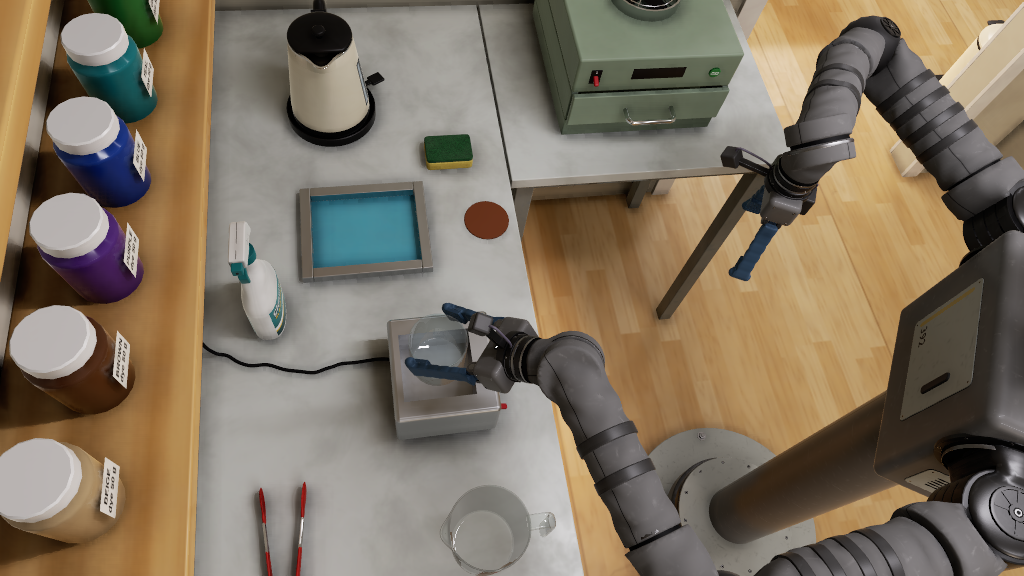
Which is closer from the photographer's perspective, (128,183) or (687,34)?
(128,183)

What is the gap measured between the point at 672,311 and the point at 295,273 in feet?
4.393

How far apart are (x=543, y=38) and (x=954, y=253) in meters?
1.871

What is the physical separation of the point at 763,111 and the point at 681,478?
1.011 metres

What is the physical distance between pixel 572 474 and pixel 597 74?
117.6 centimetres

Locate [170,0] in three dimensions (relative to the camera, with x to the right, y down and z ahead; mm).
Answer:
(-396, -333, 838)

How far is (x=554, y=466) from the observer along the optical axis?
1.232 metres

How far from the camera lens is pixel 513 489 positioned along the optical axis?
120.6cm

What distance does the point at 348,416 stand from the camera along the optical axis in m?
1.233

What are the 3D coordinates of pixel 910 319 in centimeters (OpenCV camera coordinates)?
(65.5, 5.2, 118.9)

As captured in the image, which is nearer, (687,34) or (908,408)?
(908,408)

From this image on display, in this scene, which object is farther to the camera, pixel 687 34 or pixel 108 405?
pixel 687 34

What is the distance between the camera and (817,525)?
2.106 meters

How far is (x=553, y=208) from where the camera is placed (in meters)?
2.523

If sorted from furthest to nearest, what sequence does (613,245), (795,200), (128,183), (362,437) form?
(613,245)
(362,437)
(795,200)
(128,183)

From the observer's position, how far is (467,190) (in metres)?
1.476

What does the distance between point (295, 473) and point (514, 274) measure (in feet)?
1.746

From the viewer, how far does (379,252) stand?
54.55 inches

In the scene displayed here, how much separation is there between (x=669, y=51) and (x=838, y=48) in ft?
1.267

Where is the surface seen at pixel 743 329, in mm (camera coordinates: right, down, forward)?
(762, 137, 2381)

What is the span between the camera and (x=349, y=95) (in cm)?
141.2

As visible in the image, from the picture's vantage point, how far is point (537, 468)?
4.025 ft

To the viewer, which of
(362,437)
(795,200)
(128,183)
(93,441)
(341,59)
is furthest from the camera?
(341,59)
